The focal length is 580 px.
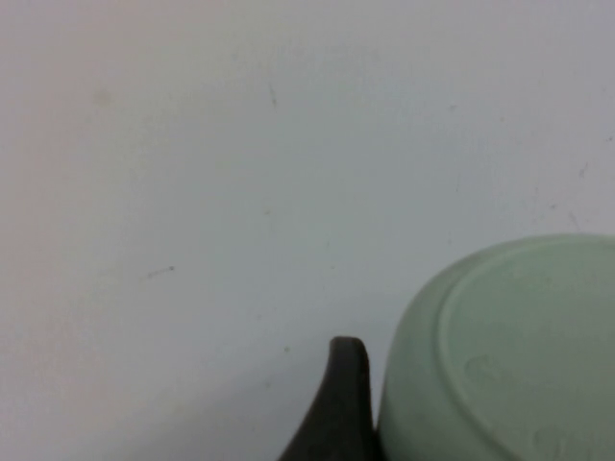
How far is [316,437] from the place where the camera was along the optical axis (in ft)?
0.254

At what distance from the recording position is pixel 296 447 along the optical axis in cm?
7.6

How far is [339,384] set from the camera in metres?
0.092
